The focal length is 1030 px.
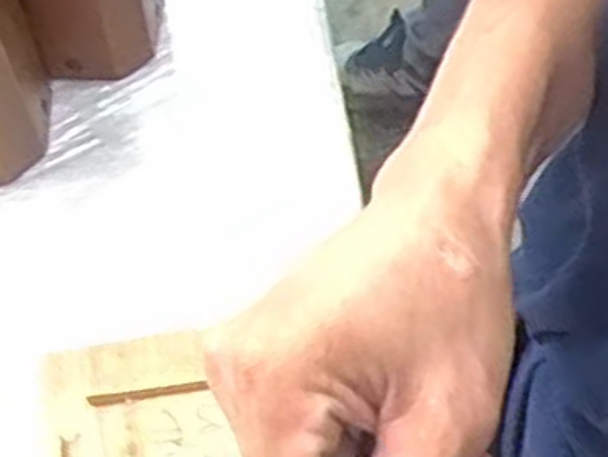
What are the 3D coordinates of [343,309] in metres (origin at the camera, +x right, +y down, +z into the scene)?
(0.009, 0.019, 0.250)

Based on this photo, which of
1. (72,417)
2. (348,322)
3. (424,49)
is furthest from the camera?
(424,49)

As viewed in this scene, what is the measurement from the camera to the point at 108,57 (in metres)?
0.690

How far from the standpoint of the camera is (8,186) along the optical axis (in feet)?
2.121

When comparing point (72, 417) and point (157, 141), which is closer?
point (72, 417)

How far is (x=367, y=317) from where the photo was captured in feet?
0.820

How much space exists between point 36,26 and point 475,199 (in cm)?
43.1

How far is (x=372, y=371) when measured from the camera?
24.8cm

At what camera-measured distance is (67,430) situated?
530mm

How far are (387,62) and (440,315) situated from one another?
1305 millimetres

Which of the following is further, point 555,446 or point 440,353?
point 555,446

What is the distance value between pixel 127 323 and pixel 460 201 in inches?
17.72

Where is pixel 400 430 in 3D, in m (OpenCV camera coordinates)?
(0.023, 0.048, 0.251)

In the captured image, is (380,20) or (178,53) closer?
(178,53)

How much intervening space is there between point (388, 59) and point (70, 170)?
0.943m

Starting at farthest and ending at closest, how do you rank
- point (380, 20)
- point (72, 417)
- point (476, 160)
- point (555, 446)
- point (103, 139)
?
point (380, 20), point (103, 139), point (72, 417), point (555, 446), point (476, 160)

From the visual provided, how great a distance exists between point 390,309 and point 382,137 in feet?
4.180

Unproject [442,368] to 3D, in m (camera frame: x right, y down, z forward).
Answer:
(0.033, 0.034, 0.251)

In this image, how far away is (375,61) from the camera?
5.018 ft

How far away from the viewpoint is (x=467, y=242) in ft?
0.873

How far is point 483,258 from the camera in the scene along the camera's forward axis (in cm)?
26.7

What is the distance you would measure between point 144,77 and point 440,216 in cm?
45.7

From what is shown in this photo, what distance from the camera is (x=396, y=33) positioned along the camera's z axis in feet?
4.819
